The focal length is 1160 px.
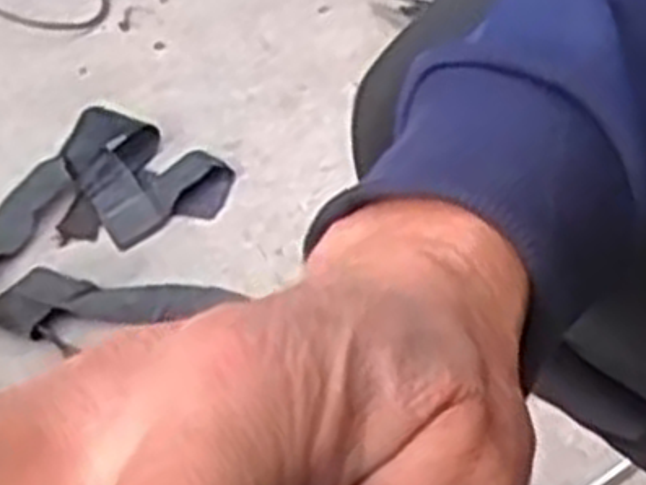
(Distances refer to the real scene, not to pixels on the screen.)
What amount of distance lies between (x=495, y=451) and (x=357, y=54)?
0.915 meters

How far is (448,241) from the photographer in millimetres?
258

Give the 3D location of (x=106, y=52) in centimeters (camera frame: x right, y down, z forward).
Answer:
(-20.7, -18.4, 114.6)

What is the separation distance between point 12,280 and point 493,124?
2.361 feet

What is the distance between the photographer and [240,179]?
98.8 centimetres

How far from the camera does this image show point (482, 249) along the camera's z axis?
257 millimetres

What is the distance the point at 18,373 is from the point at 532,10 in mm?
651

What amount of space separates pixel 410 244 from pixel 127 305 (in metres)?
0.676

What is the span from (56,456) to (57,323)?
2.408 ft

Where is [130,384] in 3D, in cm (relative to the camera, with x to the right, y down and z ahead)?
(-3.0, 2.2, 19.2)

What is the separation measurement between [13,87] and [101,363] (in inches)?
38.24

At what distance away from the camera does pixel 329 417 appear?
188 millimetres

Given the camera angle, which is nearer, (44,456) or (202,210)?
(44,456)

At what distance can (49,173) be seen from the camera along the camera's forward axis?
0.999 meters

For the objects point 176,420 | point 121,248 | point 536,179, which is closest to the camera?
point 176,420

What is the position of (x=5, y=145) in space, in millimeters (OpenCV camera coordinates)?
(-278, -87, 1067)

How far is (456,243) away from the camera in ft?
0.844

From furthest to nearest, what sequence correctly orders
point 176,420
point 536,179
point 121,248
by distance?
1. point 121,248
2. point 536,179
3. point 176,420

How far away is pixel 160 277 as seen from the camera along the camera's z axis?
0.924 meters

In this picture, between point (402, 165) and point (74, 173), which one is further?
point (74, 173)

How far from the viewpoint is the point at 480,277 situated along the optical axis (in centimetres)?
25.3

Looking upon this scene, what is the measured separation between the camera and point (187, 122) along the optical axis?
1048 millimetres

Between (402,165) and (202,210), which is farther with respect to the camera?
(202,210)
